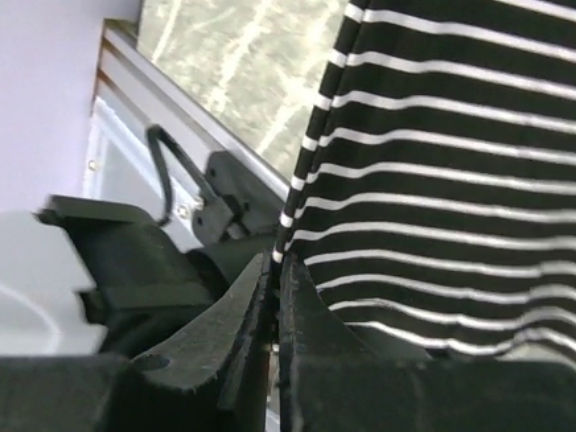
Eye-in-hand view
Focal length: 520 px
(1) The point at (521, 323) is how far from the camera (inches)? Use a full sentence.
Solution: From the lens, the point at (521, 323) is about 7.9 inches away.
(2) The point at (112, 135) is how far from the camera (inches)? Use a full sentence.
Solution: From the lens, the point at (112, 135) is about 18.5 inches away.
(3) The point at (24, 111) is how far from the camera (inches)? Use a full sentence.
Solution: From the lens, the point at (24, 111) is about 18.0 inches away.
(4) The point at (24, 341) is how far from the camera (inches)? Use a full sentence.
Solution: From the lens, the point at (24, 341) is about 6.3 inches away.
